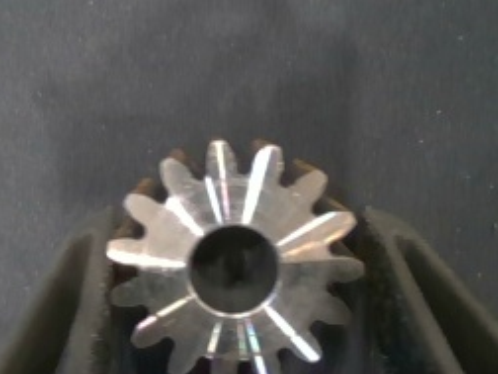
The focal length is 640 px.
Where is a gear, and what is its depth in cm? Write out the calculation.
Pixel: (234, 258)
Opposite edges: (205, 357), (270, 145)
Apparent size = √((270 − 205)² + (357 − 145)²) = 222 px
True size ≈ 3.8 cm
Distance = focal length × true size ÷ apparent size = 640 × 3.8 ÷ 222 = 11.0 cm
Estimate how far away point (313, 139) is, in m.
0.12
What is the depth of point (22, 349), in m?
0.09
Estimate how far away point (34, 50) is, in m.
0.12
